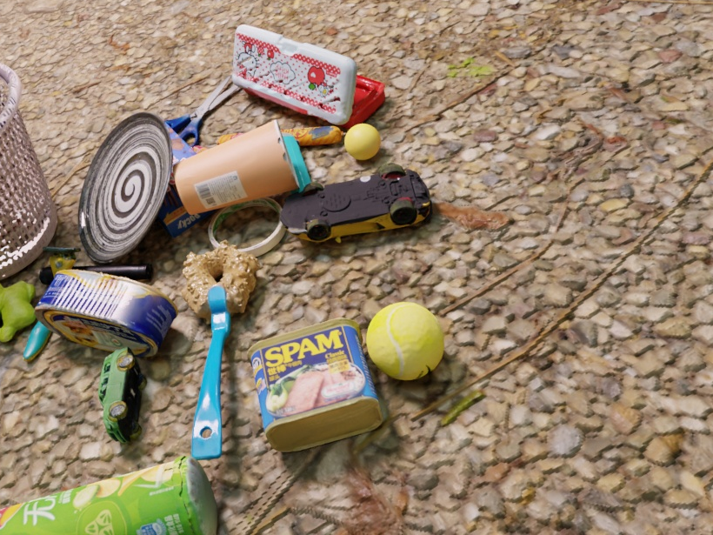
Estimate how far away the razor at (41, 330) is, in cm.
85.1
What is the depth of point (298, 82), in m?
0.93
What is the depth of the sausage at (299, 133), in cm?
95.2
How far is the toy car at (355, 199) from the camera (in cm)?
82.2
